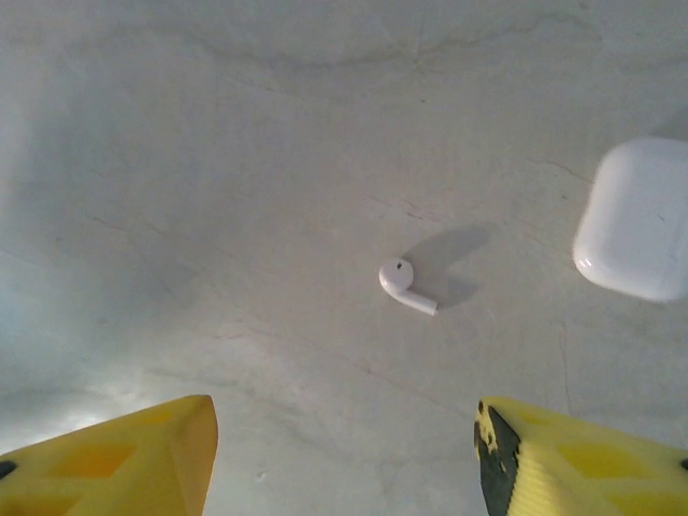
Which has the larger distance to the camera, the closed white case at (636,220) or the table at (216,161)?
Looks like the table.
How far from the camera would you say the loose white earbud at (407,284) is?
The camera is 20 centimetres from the loose white earbud at (407,284).
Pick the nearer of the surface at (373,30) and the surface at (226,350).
The nearer one is the surface at (373,30).
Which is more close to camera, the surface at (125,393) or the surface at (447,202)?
the surface at (447,202)
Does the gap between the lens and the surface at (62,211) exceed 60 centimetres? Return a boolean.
false
